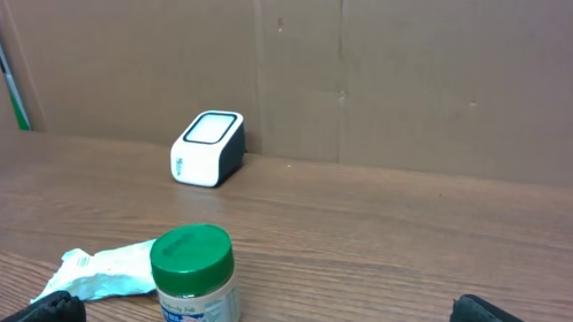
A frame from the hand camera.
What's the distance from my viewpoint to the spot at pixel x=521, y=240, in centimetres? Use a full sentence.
From the lens, the spot at pixel x=521, y=240 is about 42.8 centimetres away.

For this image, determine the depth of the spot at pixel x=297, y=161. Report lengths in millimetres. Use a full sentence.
Looking through the camera, the spot at pixel x=297, y=161 is about 667 millimetres away.

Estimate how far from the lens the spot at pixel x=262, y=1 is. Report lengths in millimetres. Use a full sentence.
Along the camera's viewing axis, the spot at pixel x=262, y=1 is 603 millimetres out.

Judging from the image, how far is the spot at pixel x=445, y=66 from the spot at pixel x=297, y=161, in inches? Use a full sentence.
The actual distance between the spot at pixel x=445, y=66 and the spot at pixel x=297, y=161 is close to 10.9 inches.

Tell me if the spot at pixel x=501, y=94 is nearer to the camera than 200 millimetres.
No.

